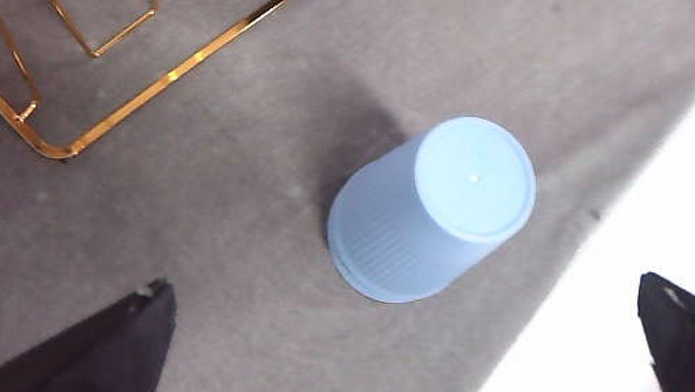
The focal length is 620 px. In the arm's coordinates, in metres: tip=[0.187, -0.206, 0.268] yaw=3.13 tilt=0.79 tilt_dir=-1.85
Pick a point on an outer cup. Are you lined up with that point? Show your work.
Outer cup: at (423, 212)
Spot straight below the gripper: (293, 367)
Error right in the picture: about 0.037 m
Error up in the picture: about 0.054 m
Picture right, in the arm's axes = (cos(yaw), sin(yaw)) = (cos(3.13), sin(3.13)) = (-1.000, 0.012)
Picture up, in the arm's axes = (-sin(yaw), cos(yaw)) = (-0.012, -1.000)
Move = error right * picture right + error up * picture up = 0.037 * (-1.000, 0.012) + 0.054 * (-0.012, -1.000) = (-0.038, -0.054) m
Target = tip + move = (0.187, -0.206) + (-0.038, -0.054) = (0.149, -0.260) m
Length of the move = sqrt((-0.038)^2 + (-0.054)^2) = 0.066 m
Lined up (within 0.02 m)? 0.066 >= 0.02, so no
